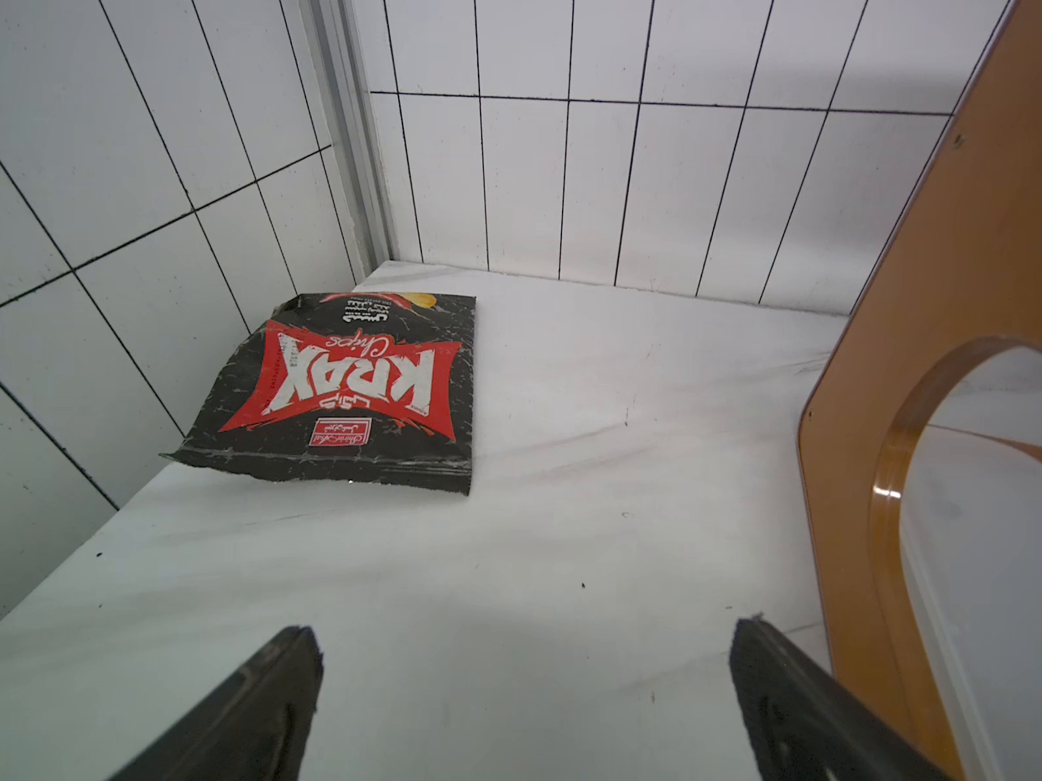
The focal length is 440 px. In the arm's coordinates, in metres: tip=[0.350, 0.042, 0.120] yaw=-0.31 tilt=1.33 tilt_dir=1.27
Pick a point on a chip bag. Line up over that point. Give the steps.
Chip bag: at (340, 399)
Spot straight below the gripper: (522, 767)
Offset right in the image ≈ -0.114 m
Offset up in the image ≈ 0.180 m
Image right, in the arm's axes = (cos(yaw), sin(yaw)) = (cos(-0.31), sin(-0.31)) = (0.952, -0.305)
Image up, in the arm's axes = (-sin(yaw), cos(yaw)) = (0.305, 0.952)
Move = offset right × image right + offset up × image up = -0.114 × (0.952, -0.305) + 0.180 × (0.305, 0.952) = (-0.054, 0.206) m
Goal = tip + move = (0.350, 0.042) + (-0.054, 0.206) = (0.296, 0.248) m
Length of the move = √((-0.054)² + 0.206²) = 0.213 m
Lined up before the move (within 0.02 m)? 0.213 ≥ 0.02, so no
